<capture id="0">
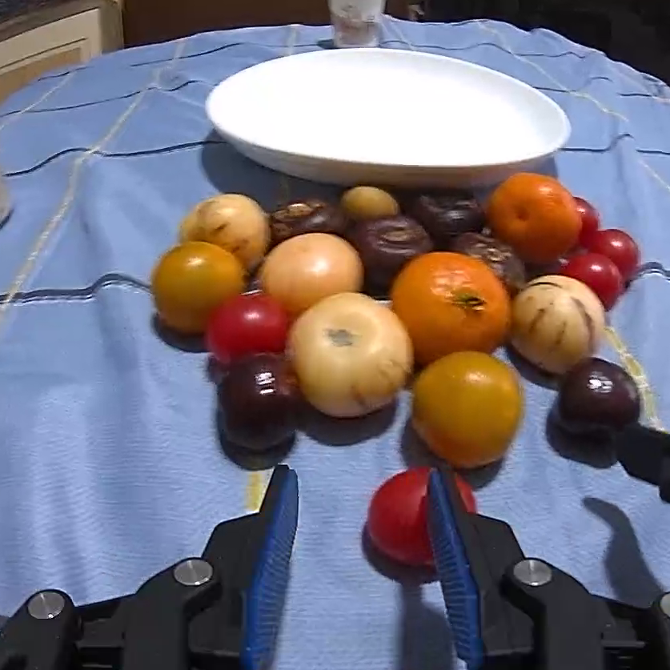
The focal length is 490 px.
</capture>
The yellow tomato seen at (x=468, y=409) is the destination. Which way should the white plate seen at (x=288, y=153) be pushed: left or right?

Right

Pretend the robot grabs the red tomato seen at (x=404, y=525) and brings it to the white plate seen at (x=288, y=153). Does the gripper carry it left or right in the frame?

Left

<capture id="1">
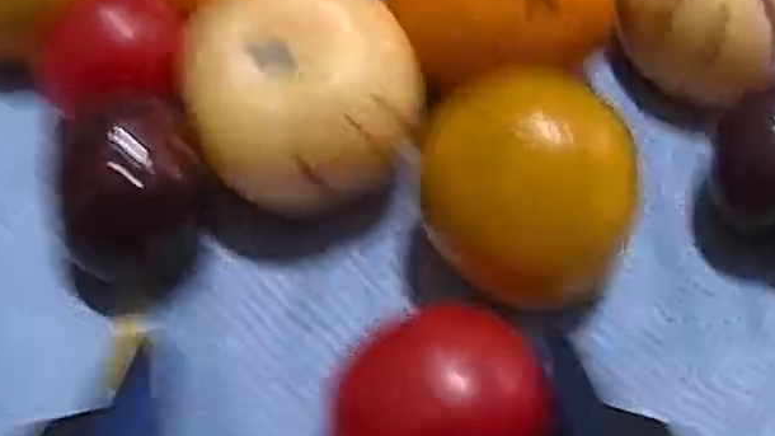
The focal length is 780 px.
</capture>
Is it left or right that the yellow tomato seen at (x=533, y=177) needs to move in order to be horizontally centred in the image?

Left

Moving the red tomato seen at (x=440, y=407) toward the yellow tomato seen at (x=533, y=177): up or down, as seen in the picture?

Up

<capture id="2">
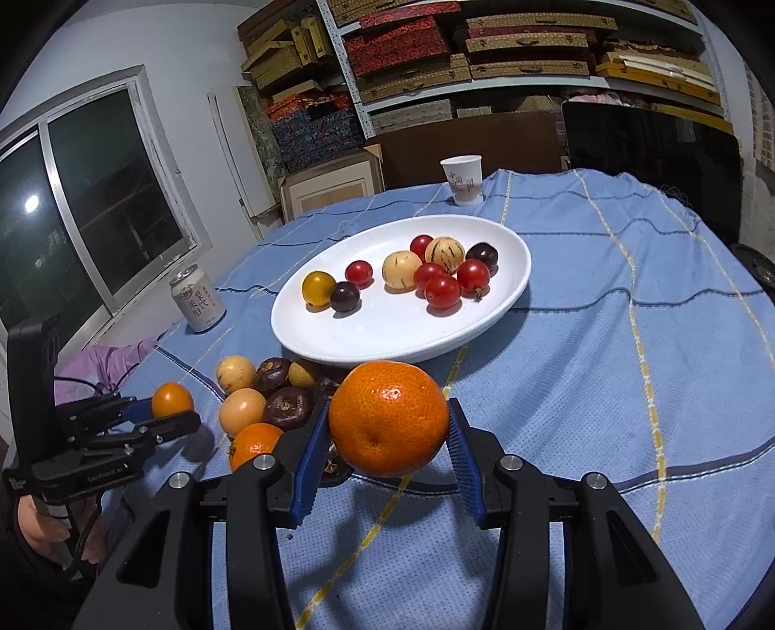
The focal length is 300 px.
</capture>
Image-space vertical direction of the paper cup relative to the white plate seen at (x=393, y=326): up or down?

Up

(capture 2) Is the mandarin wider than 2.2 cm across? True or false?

True

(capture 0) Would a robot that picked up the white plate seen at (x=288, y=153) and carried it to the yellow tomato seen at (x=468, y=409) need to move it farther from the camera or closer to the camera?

Closer

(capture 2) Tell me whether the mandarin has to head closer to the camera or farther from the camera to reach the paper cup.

Farther

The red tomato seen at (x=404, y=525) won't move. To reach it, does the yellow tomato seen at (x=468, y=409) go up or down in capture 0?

Down

